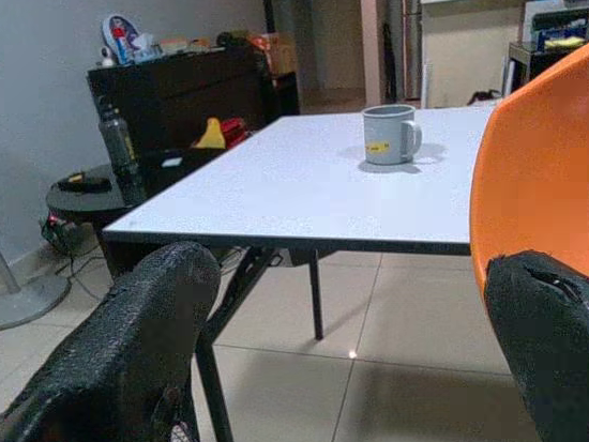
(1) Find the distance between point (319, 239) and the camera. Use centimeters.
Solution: The camera sees point (319, 239) at a depth of 45.2 centimeters.
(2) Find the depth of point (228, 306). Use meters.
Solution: The camera sees point (228, 306) at a depth of 0.724 meters.
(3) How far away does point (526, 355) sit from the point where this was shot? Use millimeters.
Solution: From the lens, point (526, 355) is about 79 millimeters away.
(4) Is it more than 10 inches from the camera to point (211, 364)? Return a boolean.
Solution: true
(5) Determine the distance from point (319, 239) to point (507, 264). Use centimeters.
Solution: Measured in 3D, the distance from point (319, 239) to point (507, 264) is 36.4 centimeters.
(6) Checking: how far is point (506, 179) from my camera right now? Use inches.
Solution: Looking through the camera, point (506, 179) is about 6.6 inches away.
